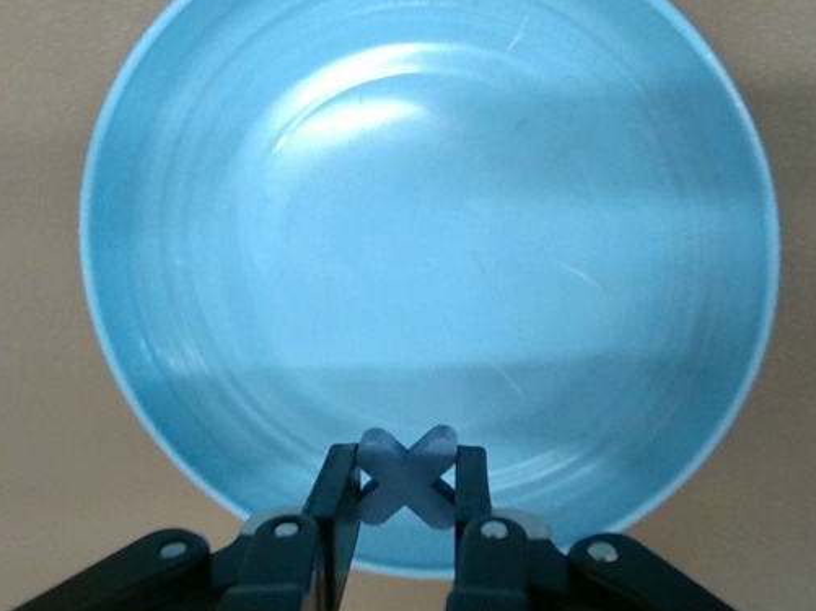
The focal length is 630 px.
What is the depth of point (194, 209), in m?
0.198
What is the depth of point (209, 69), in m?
0.181
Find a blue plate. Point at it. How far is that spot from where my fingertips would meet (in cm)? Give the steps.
Where the fingertips would meet: at (405, 506), depth ≈ 16.4 cm
Blue plate: at (424, 171), depth ≈ 19.1 cm
Ahead = object depth - fingertip depth = 19.1 - 16.4 = 2.7 cm
Right of the fingertips ≈ 0.4 cm
Down from the fingertips ≈ -9.1 cm
Distance = √(ahead² + right² + down²) = √(2.7² + 0.4² + (-9.1)²) = 9.5 cm
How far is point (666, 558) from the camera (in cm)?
22.8
